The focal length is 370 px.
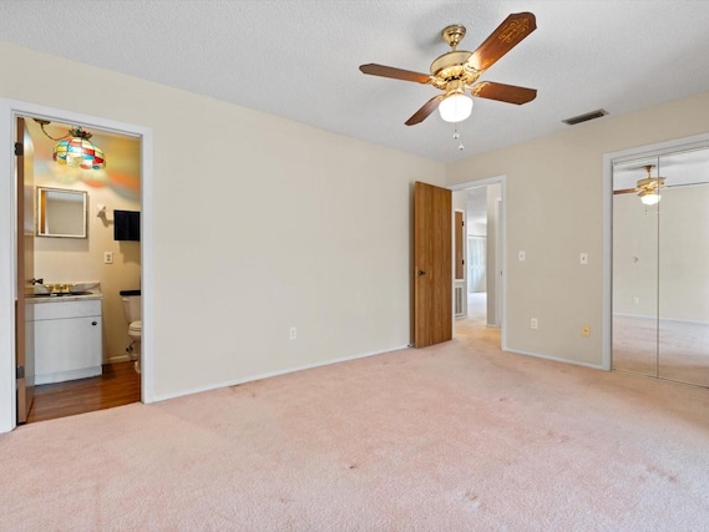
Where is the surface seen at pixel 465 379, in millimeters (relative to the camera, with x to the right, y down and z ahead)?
(977, 994, 3184)

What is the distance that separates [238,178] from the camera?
318cm

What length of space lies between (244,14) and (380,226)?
2.56 meters

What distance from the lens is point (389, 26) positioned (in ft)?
6.83

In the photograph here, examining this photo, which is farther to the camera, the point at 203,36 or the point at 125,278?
the point at 125,278

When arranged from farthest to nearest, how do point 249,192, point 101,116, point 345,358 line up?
point 345,358
point 249,192
point 101,116

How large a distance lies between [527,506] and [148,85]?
11.4 feet

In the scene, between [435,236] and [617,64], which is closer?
[617,64]

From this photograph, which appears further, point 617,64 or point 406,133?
point 406,133

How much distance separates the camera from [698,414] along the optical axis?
2.38 metres

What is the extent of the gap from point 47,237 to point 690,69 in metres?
5.68

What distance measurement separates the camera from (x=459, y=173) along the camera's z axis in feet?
15.6

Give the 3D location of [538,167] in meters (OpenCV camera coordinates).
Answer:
(2.01, -1.07, 3.92)

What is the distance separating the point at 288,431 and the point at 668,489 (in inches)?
75.2

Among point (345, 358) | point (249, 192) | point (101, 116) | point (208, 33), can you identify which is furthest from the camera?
point (345, 358)

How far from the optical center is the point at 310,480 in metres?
1.73

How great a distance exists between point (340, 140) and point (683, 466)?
359cm

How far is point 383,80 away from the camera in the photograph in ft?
8.76

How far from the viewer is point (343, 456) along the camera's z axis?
6.34 ft

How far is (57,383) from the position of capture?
3.37m

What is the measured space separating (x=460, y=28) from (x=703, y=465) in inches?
103

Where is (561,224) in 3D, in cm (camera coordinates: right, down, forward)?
(217, -43, 376)

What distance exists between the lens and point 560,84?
8.90ft
